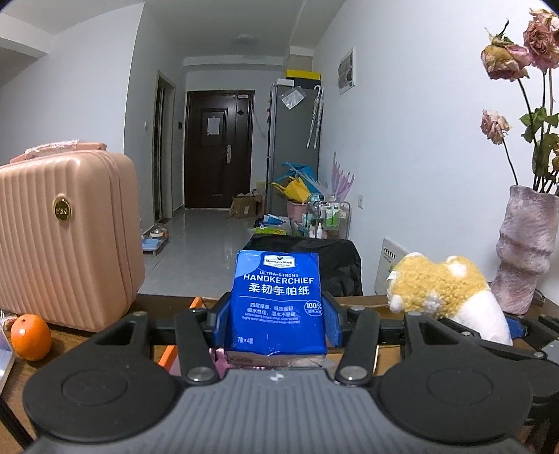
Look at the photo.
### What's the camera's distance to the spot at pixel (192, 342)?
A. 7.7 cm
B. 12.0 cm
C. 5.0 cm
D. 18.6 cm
A

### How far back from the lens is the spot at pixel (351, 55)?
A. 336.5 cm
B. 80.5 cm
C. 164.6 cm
C

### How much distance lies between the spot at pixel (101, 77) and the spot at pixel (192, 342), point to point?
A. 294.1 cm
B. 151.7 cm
A

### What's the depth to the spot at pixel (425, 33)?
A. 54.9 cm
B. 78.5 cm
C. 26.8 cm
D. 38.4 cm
B

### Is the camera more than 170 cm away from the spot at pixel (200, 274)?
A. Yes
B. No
A

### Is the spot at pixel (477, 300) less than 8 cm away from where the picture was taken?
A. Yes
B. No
B

